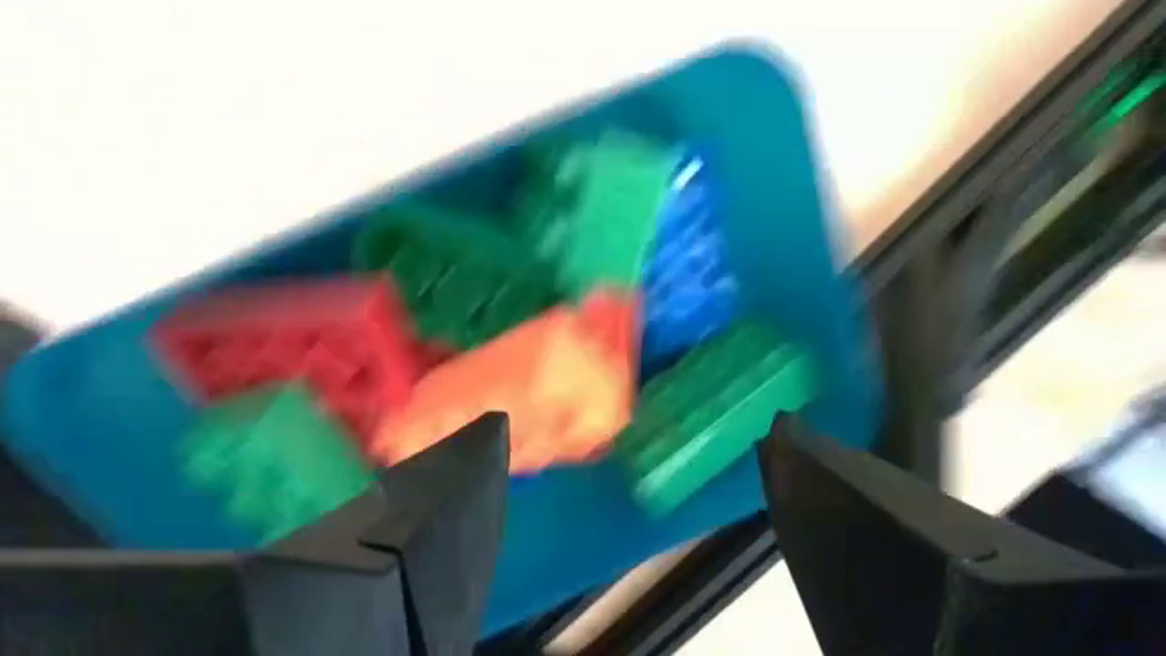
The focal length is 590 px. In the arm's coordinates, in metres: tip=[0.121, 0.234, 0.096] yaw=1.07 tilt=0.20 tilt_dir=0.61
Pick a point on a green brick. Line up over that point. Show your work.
Green brick: pixel (476, 283)
Spot straight below the gripper: (592, 323)
Error right in the picture: about -0.028 m
Error up in the picture: about 0.007 m
Picture right, in the arm's axes = (cos(yaw), sin(yaw)) = (cos(1.07), sin(1.07)) = (0.480, 0.877)
Picture up, in the arm's axes = (-sin(yaw), cos(yaw)) = (-0.877, 0.480)
Move = error right * picture right + error up * picture up = -0.028 * (0.480, 0.877) + 0.007 * (-0.877, 0.480) = (-0.020, -0.021) m
Goal = tip + move = (0.121, 0.234) + (-0.020, -0.021) = (0.101, 0.213) m
Distance to move = sqrt((-0.020)^2 + (-0.021)^2) = 0.029 m
Lined up before moving (within 0.02 m)? 0.029 >= 0.02, so no
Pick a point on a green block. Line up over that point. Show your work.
Green block: pixel (715, 399)
Spot straight below the gripper: (592, 323)
Error right in the picture: about 0.039 m
Error up in the picture: about -0.032 m
Picture right, in the arm's axes = (cos(yaw), sin(yaw)) = (cos(1.07), sin(1.07)) = (0.480, 0.877)
Picture up, in the arm's axes = (-sin(yaw), cos(yaw)) = (-0.877, 0.480)
Move = error right * picture right + error up * picture up = 0.039 * (0.480, 0.877) + (-0.032) * (-0.877, 0.480) = (0.047, 0.019) m
Goal = tip + move = (0.121, 0.234) + (0.047, 0.019) = (0.168, 0.253) m
Distance to move = sqrt(0.047^2 + 0.019^2) = 0.051 m
Lined up before moving (within 0.02 m)? 0.051 >= 0.02, so no
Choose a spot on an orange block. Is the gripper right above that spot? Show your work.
Orange block: pixel (549, 374)
Spot straight below the gripper: (592, 323)
Error right in the picture: about -0.012 m
Error up in the picture: about -0.011 m
Picture right, in the arm's axes = (cos(yaw), sin(yaw)) = (cos(1.07), sin(1.07)) = (0.480, 0.877)
Picture up, in the arm's axes = (-sin(yaw), cos(yaw)) = (-0.877, 0.480)
Move = error right * picture right + error up * picture up = -0.012 * (0.480, 0.877) + (-0.011) * (-0.877, 0.480) = (0.004, -0.016) m
Goal = tip + move = (0.121, 0.234) + (0.004, -0.016) = (0.125, 0.218) m
Distance to move = sqrt(0.004^2 + (-0.016)^2) = 0.016 m
Lined up (within 0.02 m)? 0.016 < 0.02, so yes
